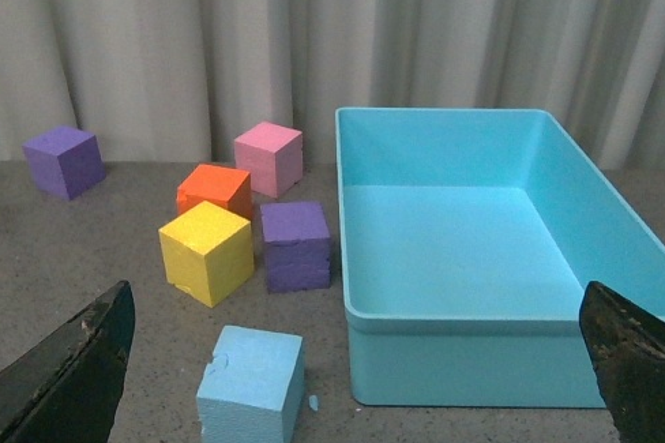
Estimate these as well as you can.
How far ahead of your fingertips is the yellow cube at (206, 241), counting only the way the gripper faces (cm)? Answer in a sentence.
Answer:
Ignoring sideways offset, the yellow cube at (206, 241) is ahead of the fingertips along the approach axis by 30.3 cm.
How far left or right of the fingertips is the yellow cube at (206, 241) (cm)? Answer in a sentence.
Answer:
Centering the tool tip on the yellow cube at (206, 241) calls for a sideways translation of 9.2 cm left.
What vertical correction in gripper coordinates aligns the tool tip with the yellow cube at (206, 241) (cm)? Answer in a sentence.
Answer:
The up/down offset of the yellow cube at (206, 241) from the tool axis, in the gripper's own frame, is 21.8 cm down.
